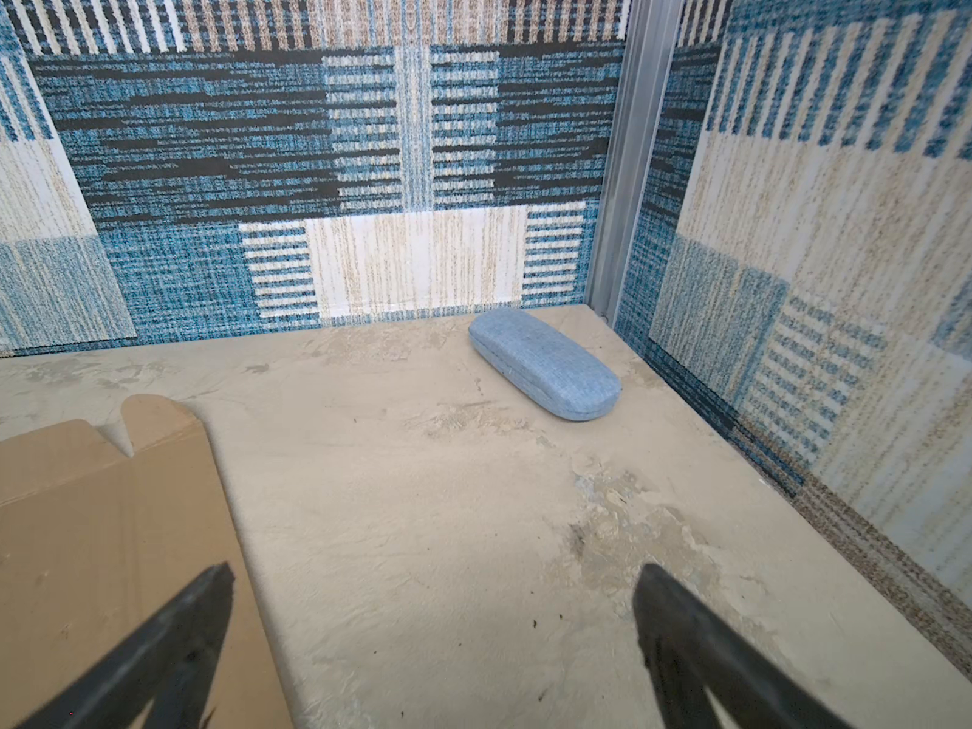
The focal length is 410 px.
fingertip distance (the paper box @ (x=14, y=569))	285 mm
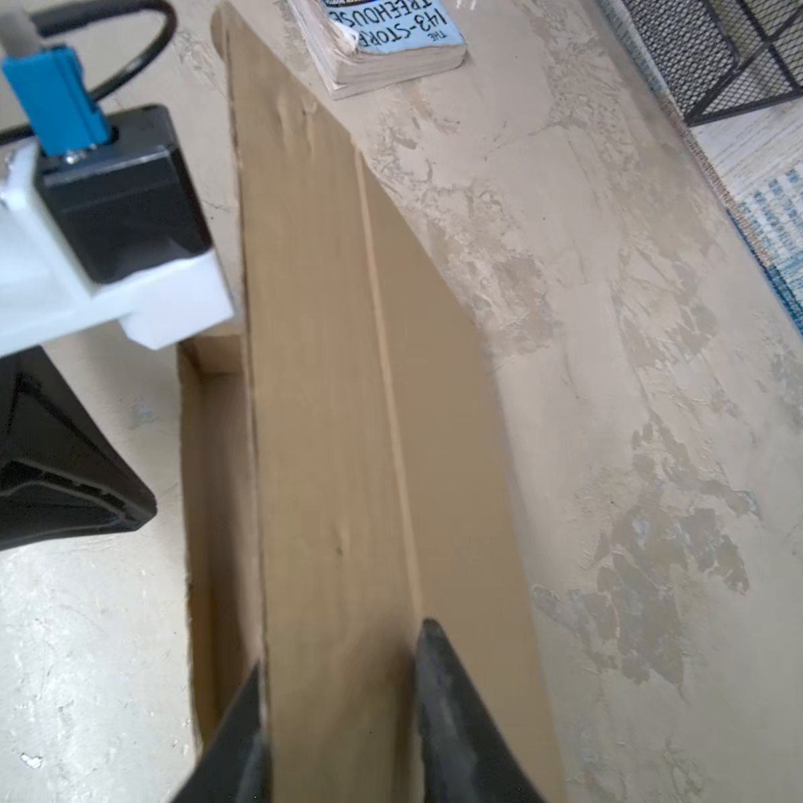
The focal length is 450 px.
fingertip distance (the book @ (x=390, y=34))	417 mm
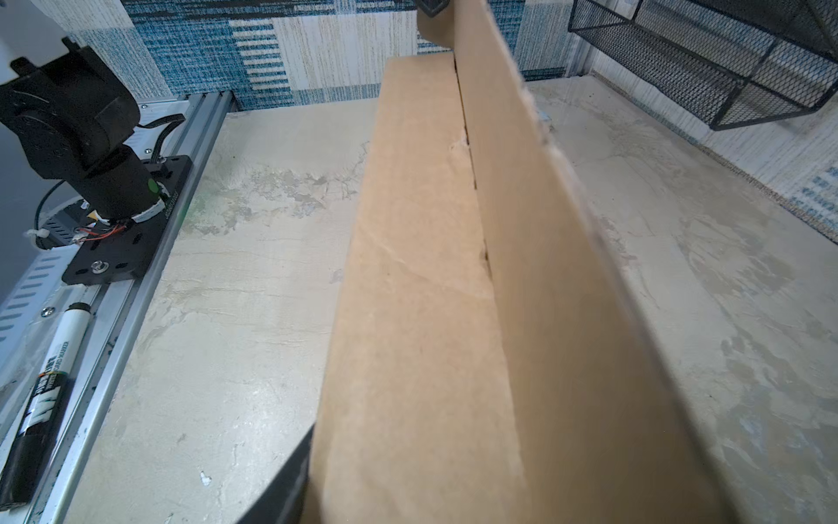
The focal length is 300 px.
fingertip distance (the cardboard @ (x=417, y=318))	35 mm
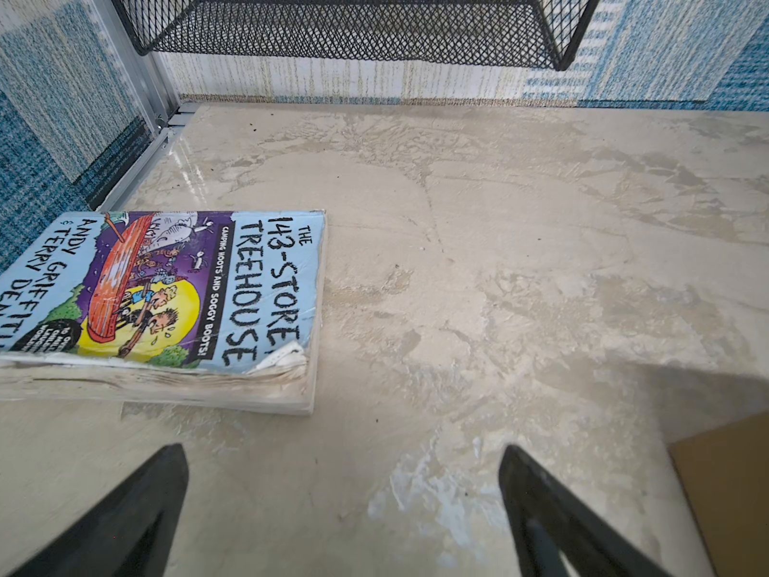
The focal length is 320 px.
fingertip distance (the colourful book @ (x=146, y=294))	147 mm
